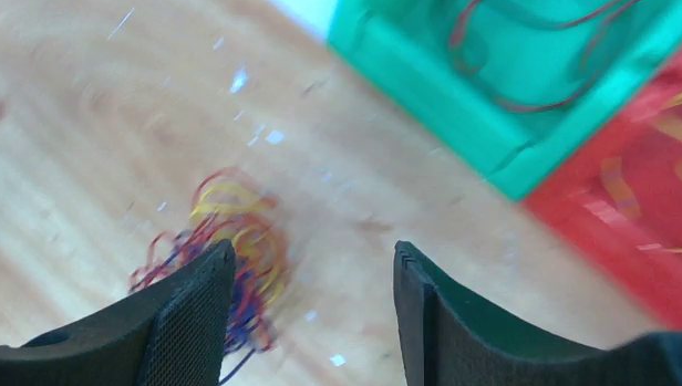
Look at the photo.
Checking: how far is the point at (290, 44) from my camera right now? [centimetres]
About 27.5 cm.
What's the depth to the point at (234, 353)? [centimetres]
It's about 25.4 cm away.
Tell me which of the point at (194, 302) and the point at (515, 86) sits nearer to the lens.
The point at (194, 302), it seems.
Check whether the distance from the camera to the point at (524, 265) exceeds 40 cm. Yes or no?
No
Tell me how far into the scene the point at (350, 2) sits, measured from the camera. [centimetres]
About 21.5 cm from the camera.
